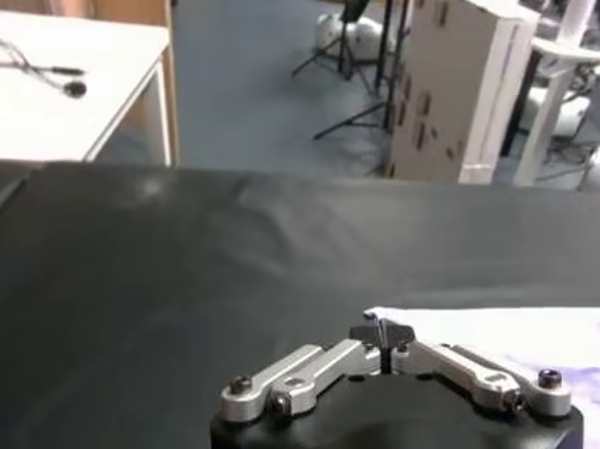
- pixel <135, 21> camera range: 194.0 cm
- depth of pixel <34, 359>: 33.3 cm
- closer: pixel <74, 182> or pixel <88, 268>: pixel <88, 268>
- farther object (pixel <139, 387> | pixel <192, 218>): pixel <192, 218>
- pixel <373, 235> z distance from camera: 46.1 cm
- dist pixel <373, 235> to pixel <34, 359>: 29.0 cm
